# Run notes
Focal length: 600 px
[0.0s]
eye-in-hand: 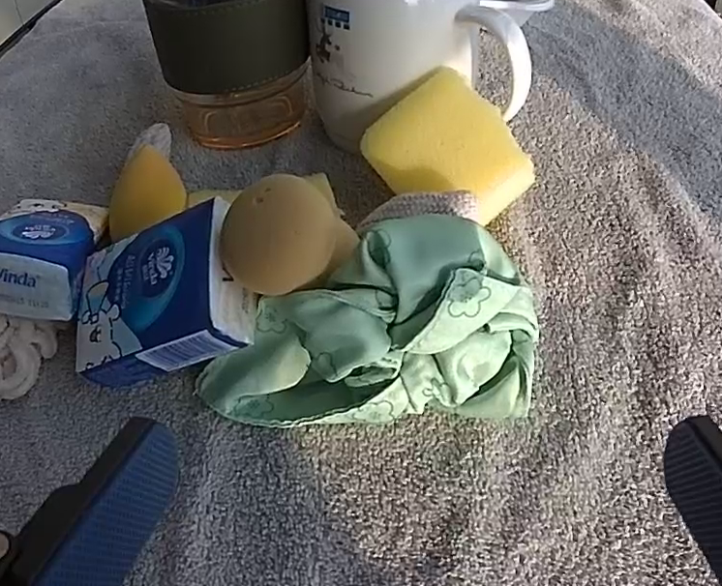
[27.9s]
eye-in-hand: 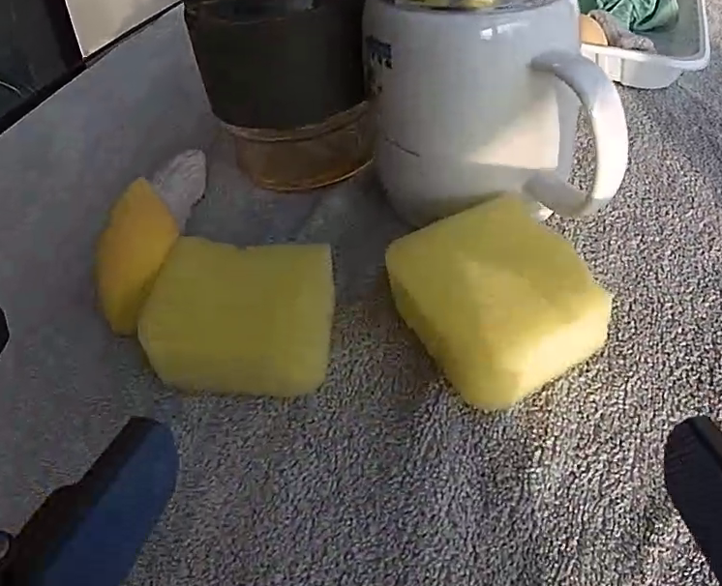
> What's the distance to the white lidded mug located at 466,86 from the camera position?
Around 19.3 cm
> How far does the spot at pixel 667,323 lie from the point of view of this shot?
Around 19.7 cm
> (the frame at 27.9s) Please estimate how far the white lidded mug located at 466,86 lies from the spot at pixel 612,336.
Around 10.3 cm
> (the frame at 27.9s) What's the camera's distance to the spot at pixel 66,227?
Around 29.4 cm
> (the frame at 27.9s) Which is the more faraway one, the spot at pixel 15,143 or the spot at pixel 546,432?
The spot at pixel 15,143
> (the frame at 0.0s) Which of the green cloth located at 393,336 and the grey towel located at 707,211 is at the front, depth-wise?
The green cloth
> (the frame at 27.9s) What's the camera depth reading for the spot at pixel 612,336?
Around 19.8 cm
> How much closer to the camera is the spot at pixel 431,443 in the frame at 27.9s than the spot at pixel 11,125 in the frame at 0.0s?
19.1 cm
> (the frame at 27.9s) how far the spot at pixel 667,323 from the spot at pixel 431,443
Around 9.8 cm
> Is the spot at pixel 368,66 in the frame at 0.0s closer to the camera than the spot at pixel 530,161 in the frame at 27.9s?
Nope
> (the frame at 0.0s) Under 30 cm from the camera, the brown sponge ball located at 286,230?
Yep
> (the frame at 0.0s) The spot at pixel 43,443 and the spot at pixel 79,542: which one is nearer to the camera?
The spot at pixel 79,542
